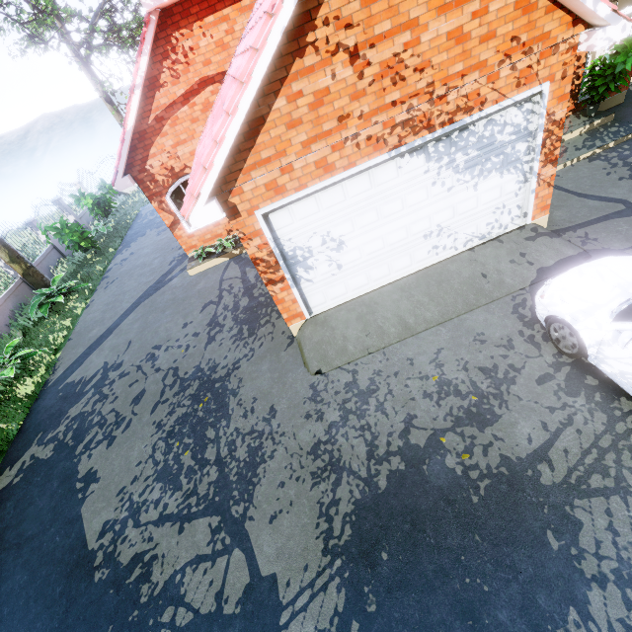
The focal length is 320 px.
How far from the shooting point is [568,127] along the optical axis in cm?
902

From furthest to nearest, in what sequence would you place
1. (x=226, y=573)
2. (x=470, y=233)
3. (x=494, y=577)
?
(x=470, y=233) → (x=226, y=573) → (x=494, y=577)

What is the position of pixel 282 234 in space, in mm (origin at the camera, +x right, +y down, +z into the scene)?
(-593, -1459, 5660)

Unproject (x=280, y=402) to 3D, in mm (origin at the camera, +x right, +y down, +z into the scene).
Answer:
(-656, 1617, 5914)

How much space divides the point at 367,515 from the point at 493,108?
21.0 feet

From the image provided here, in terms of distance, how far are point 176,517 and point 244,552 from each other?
1392 millimetres

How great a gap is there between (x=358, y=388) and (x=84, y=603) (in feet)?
16.7

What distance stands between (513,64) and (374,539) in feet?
23.1

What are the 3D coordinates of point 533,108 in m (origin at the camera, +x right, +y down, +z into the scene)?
(3.70, -3.53, 5.37)

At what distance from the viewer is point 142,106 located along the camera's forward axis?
28.5 ft

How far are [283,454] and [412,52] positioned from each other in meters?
6.25

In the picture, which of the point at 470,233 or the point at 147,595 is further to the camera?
the point at 470,233

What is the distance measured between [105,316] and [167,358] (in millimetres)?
4661

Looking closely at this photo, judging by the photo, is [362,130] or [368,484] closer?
[368,484]

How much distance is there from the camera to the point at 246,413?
19.7 feet

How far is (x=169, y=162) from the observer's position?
9.63 meters

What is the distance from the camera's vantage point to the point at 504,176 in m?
6.02

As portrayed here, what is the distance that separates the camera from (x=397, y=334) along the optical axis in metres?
6.10

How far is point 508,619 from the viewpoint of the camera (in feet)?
10.3

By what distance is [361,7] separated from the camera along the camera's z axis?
398 cm

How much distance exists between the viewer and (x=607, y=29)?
4531mm

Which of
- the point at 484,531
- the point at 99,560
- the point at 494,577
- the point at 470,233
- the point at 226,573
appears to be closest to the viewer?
the point at 494,577

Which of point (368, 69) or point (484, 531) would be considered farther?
point (368, 69)
